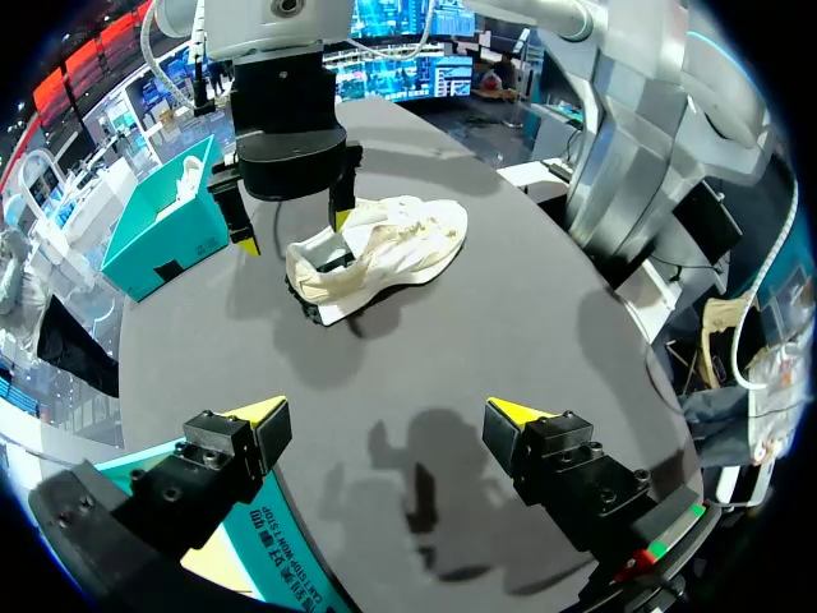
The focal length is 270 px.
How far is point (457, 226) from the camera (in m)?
0.387
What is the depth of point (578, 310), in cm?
36.8
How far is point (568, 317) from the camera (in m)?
0.364
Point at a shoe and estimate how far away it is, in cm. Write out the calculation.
Pixel: (397, 244)
Endpoints: (357, 200), (394, 285)
Apparent size = √((394 − 357)² + (285 − 200)²) = 93 px
Actual size ≈ 12.8 cm
Depth = focal length × actual size ÷ apparent size = 270 × 12.8 ÷ 93 = 37.2 cm
